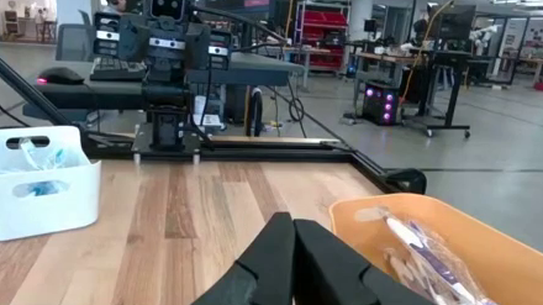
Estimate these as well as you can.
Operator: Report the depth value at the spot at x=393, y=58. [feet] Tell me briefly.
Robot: I'd estimate 15.5ft.
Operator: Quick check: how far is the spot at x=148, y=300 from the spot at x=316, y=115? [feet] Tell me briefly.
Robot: Around 15.1ft, point to point.
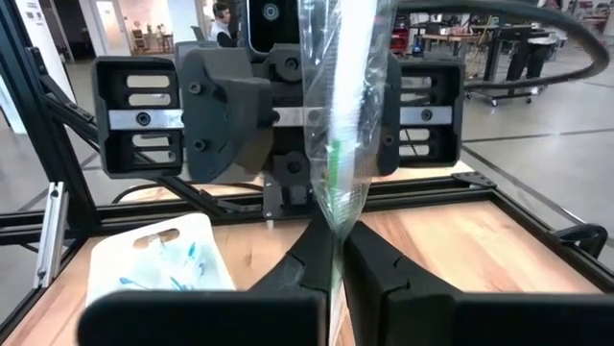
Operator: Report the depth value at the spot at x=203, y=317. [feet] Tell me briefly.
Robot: I'd estimate 0.1ft.
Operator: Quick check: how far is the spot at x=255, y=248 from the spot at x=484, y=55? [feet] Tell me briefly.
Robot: Around 16.6ft, point to point.
